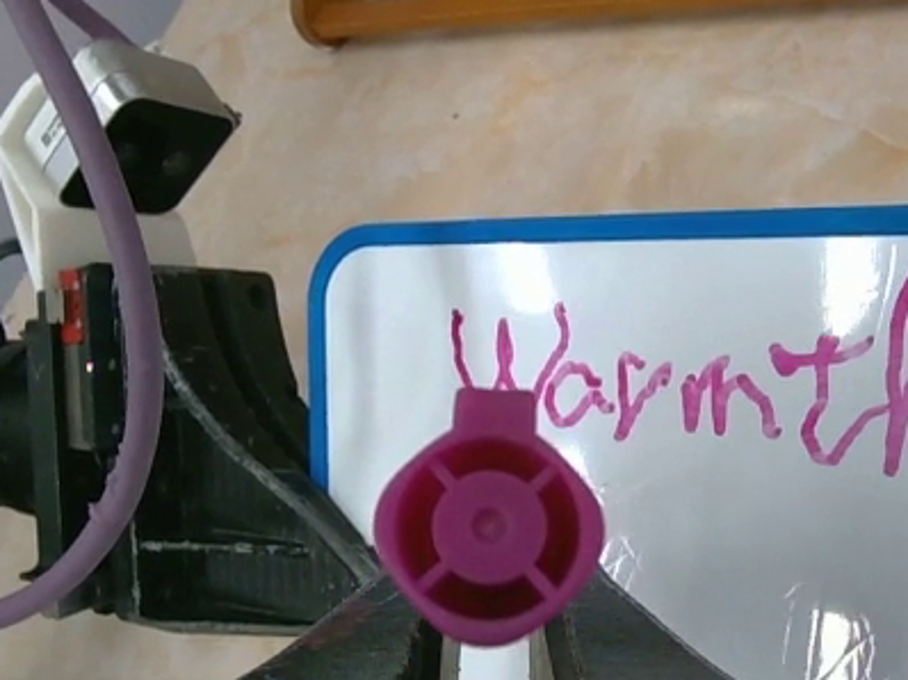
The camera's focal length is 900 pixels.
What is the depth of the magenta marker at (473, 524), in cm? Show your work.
Actual size ≈ 1.7 cm
Opposite edges: (392, 574), (569, 466)
Apparent size = sqrt((569 - 392)^2 + (574 - 466)^2) = 207 px
Distance from the camera = focal length * actual size / apparent size = 900 * 1.7 / 207 = 7.4 cm
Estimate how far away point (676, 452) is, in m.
0.192
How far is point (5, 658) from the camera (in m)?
0.455
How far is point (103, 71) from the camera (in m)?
0.229
